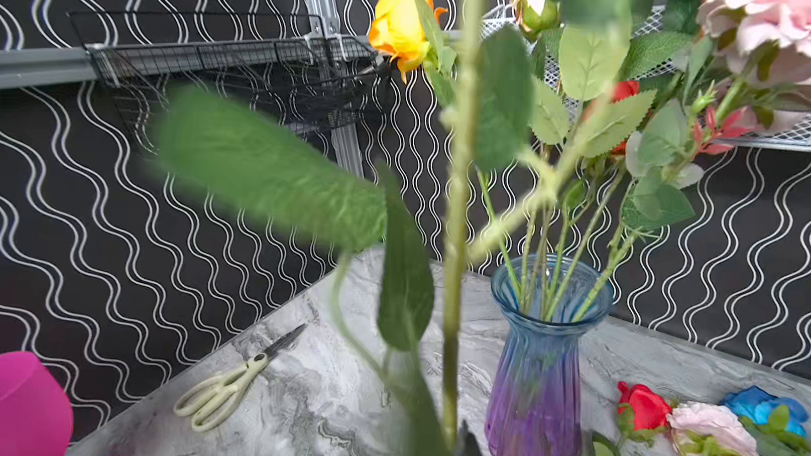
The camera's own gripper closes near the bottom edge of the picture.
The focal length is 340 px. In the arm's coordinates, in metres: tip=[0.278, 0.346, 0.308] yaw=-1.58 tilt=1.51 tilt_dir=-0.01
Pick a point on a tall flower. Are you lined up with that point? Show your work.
Tall flower: at (397, 37)
Spot straight below the gripper: below the picture
Offset right in the picture ≈ -0.040 m
Offset up in the picture ≈ 0.310 m
Picture right, in the arm's axes = (cos(yaw), sin(yaw)) = (cos(-1.58), sin(-1.58)) = (-0.009, -1.000)
Picture up, in the arm's axes = (-sin(yaw), cos(yaw)) = (1.000, -0.009)
Move = offset right × picture right + offset up × picture up = -0.040 × (-0.009, -1.000) + 0.310 × (1.000, -0.009) = (0.310, 0.037) m
Target = tip + move = (0.278, 0.346) + (0.310, 0.037) = (0.588, 0.383) m
Length of the move = √(0.310² + 0.037²) = 0.312 m
Lined up (within 0.02 m)? 0.312 ≥ 0.02, so no
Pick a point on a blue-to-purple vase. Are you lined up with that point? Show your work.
Blue-to-purple vase: at (532, 428)
Spot straight below the gripper: below the picture
Offset right in the picture ≈ 0.076 m
Offset up in the picture ≈ 0.152 m
Picture right, in the arm's axes = (cos(yaw), sin(yaw)) = (cos(-1.58), sin(-1.58)) = (-0.009, -1.000)
Picture up, in the arm's axes = (-sin(yaw), cos(yaw)) = (1.000, -0.009)
Move = offset right × picture right + offset up × picture up = 0.076 × (-0.009, -1.000) + 0.152 × (1.000, -0.009) = (0.151, -0.077) m
Target = tip + move = (0.278, 0.346) + (0.151, -0.077) = (0.429, 0.269) m
Length of the move = √(0.151² + (-0.077)²) = 0.169 m
Lined up (within 0.02 m)? 0.169 ≥ 0.02, so no
